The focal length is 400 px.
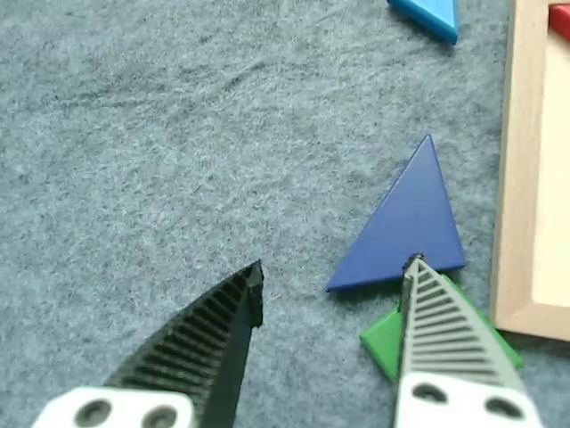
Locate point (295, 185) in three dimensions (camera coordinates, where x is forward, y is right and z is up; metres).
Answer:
(0.158, 0.004, 0.011)

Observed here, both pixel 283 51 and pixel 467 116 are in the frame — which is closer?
pixel 467 116

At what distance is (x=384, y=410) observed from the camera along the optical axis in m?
0.133

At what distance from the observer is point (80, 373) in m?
0.165

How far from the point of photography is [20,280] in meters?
0.182

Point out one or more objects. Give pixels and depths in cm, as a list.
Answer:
- dark blue triangle [405,227]: 13.4 cm

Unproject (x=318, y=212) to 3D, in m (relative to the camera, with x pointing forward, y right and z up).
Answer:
(0.154, 0.013, 0.001)

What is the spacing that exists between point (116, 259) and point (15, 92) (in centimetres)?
10.6

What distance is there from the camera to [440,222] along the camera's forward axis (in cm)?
13.1

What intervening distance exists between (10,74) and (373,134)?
0.185m

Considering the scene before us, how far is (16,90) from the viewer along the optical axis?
0.201 metres

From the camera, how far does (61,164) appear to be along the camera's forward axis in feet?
0.621

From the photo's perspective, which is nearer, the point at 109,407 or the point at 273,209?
the point at 109,407

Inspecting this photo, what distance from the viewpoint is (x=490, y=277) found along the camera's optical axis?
13.6 cm

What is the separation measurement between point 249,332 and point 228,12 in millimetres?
140

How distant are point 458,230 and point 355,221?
0.035 meters

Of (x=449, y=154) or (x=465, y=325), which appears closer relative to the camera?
(x=465, y=325)

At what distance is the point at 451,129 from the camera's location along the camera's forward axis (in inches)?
5.82
